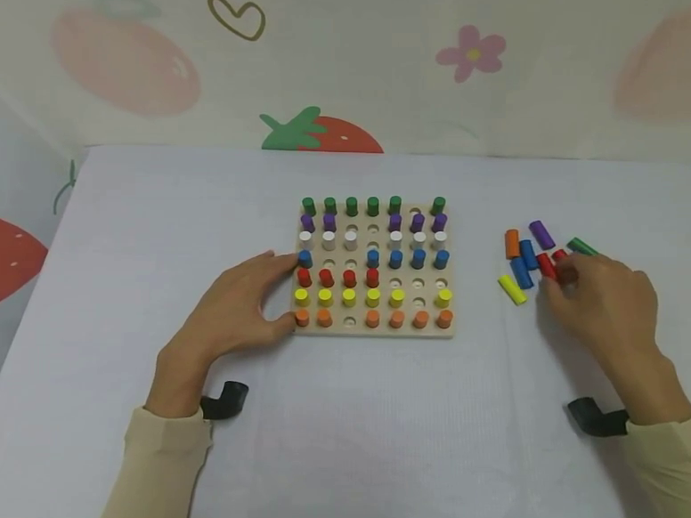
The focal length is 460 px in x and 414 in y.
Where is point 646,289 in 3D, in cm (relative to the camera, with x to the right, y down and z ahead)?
(29.9, 3.3, 45.8)

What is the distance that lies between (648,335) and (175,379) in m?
0.443

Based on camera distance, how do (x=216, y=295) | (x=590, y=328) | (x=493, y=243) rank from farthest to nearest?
(x=493, y=243), (x=216, y=295), (x=590, y=328)

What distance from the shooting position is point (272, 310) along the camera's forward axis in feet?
1.750

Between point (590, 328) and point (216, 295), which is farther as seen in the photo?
point (216, 295)

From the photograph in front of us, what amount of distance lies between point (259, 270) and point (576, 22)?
1.361ft

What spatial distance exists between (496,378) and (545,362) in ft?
0.187

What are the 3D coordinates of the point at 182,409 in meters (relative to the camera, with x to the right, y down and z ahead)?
(-0.153, 0.157, 0.423)

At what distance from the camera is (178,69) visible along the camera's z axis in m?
0.521

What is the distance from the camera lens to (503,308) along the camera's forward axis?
1.750ft

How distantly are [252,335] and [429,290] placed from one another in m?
0.212

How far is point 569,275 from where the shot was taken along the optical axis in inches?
20.29

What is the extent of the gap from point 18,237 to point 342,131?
0.501 metres

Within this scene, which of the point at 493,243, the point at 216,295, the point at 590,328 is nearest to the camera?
the point at 590,328

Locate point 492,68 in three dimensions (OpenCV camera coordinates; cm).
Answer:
(15.7, -22.6, 49.6)

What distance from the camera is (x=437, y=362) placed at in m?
0.514

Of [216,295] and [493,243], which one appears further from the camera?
[493,243]

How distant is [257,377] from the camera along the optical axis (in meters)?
0.510

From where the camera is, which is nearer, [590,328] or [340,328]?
[590,328]

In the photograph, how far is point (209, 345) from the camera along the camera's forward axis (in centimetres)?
44.0

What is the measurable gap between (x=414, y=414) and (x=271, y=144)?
434 millimetres

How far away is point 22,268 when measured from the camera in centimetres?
69.5

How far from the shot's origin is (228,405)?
0.472 m
